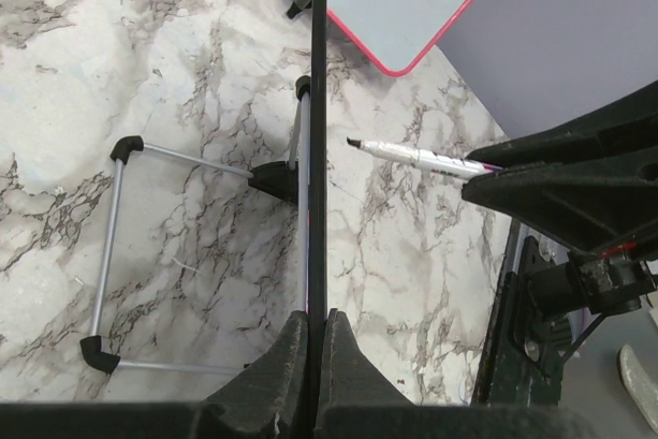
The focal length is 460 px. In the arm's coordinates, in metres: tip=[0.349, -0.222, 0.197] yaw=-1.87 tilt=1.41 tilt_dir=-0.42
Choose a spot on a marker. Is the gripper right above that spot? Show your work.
Marker: at (463, 169)
Going straight down, the gripper lands at: (148, 408)
Gap right in the image ≈ 0.078 m
Gap up in the image ≈ 0.095 m
Image right, in the arm's axes = (cos(yaw), sin(yaw)) = (cos(-1.87), sin(-1.87)) = (-0.295, -0.956)
Image up, in the arm's axes = (-sin(yaw), cos(yaw)) = (0.956, -0.295)
Move = gap right × image right + gap up × image up = 0.078 × (-0.295, -0.956) + 0.095 × (0.956, -0.295) = (0.068, -0.103) m
Target = tip + move = (0.349, -0.222) + (0.068, -0.103) = (0.417, -0.325) m
Distance to move = √(0.068² + (-0.103)²) = 0.123 m
Lined up (within 0.02 m)? 0.123 ≥ 0.02, so no
